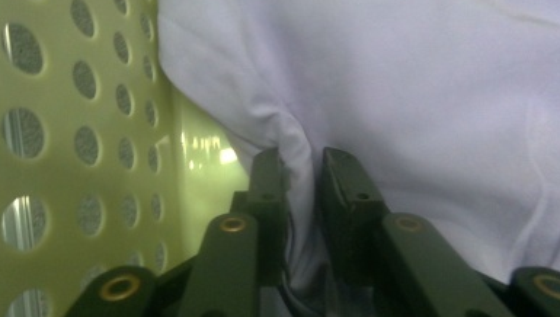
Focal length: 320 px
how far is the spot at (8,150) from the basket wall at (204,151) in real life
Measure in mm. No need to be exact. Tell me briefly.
~59 mm

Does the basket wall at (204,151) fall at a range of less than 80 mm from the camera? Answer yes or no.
No.

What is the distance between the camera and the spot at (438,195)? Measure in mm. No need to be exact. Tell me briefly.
Somewhere near 100 mm.

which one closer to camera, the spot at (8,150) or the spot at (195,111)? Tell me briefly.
the spot at (8,150)

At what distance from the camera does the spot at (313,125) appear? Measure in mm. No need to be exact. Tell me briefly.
It's about 101 mm away.

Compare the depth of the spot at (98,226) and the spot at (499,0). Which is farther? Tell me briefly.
Looks like the spot at (499,0).

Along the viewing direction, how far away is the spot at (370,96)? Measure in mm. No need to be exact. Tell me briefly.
I'd estimate 97 mm.

